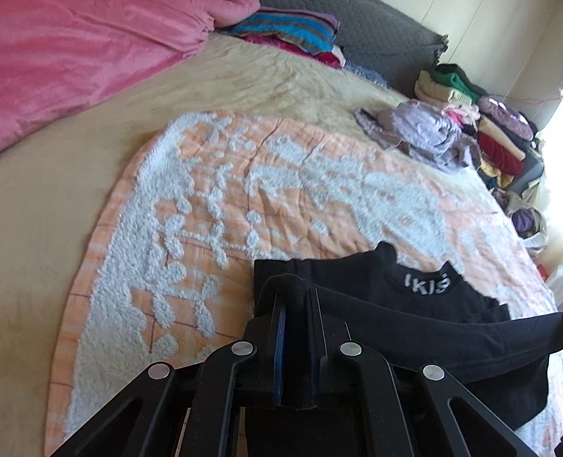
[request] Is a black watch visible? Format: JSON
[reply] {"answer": false}
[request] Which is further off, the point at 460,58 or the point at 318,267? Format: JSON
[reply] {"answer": "point at 460,58"}
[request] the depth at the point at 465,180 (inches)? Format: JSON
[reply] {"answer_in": 29.3}
